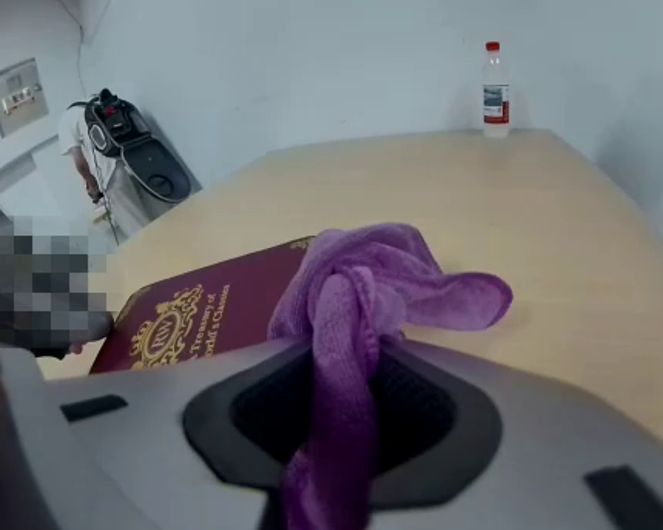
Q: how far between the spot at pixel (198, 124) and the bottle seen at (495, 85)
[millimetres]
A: 1315 mm
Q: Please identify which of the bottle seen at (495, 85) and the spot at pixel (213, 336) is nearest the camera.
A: the spot at pixel (213, 336)
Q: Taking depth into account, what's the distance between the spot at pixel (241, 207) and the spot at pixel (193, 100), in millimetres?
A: 965 mm
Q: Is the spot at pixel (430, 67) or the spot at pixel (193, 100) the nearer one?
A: the spot at pixel (430, 67)
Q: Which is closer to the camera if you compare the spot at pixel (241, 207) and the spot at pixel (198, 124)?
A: the spot at pixel (241, 207)
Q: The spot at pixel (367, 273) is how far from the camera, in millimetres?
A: 109 mm
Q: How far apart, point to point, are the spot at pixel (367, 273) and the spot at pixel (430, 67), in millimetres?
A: 718 mm
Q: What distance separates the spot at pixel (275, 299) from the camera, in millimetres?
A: 172 mm
